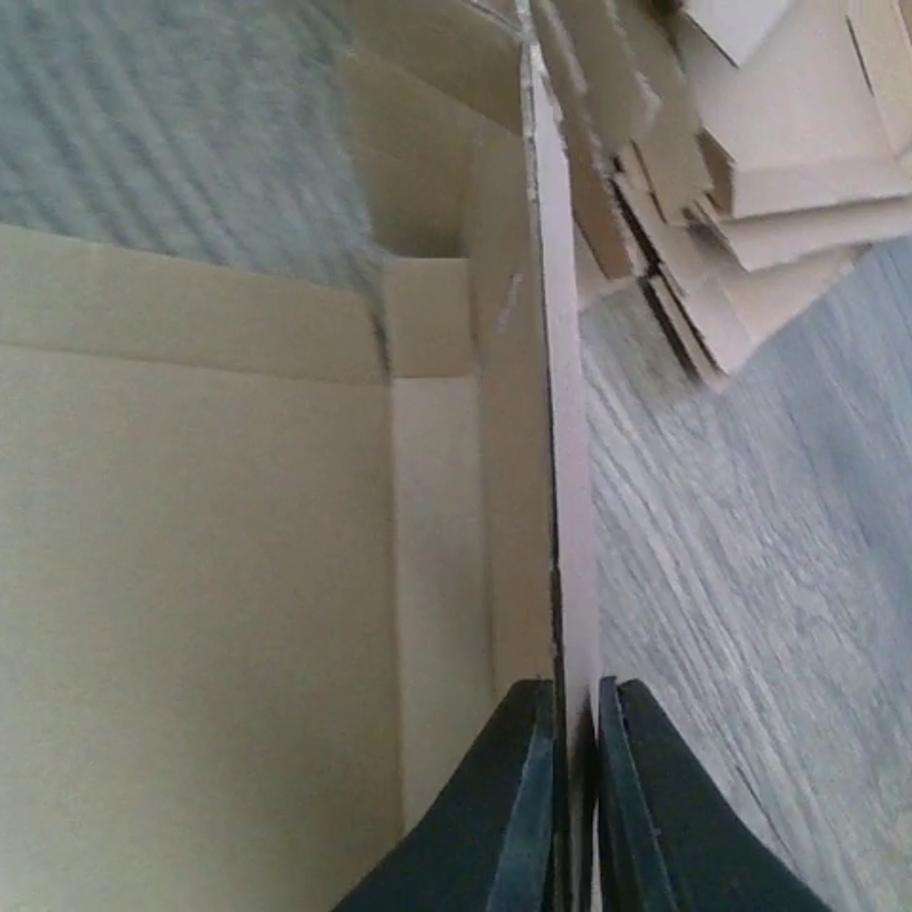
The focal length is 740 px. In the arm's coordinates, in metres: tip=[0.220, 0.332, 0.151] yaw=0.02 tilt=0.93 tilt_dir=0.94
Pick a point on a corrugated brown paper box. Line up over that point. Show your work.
Corrugated brown paper box: at (274, 536)
Going straight down, the gripper lands at: (262, 684)
Offset right in the image ~ 0.000 m
Offset up in the image ~ 0.040 m
Image right, in the arm's axes = (cos(yaw), sin(yaw)) = (cos(0.02), sin(0.02)) = (1.000, 0.020)
Image up, in the arm's axes = (-sin(yaw), cos(yaw)) = (-0.020, 1.000)
Move = offset right * image right + offset up * image up = 0.000 * (1.000, 0.020) + 0.040 * (-0.020, 1.000) = (-0.001, 0.040) m
New position = tip + move = (0.220, 0.332) + (-0.001, 0.040) = (0.219, 0.372) m
Distance to move = sqrt((-0.001)**2 + 0.040**2) = 0.040 m
Lined up before the move (within 0.02 m)? 0.040 >= 0.02, so no
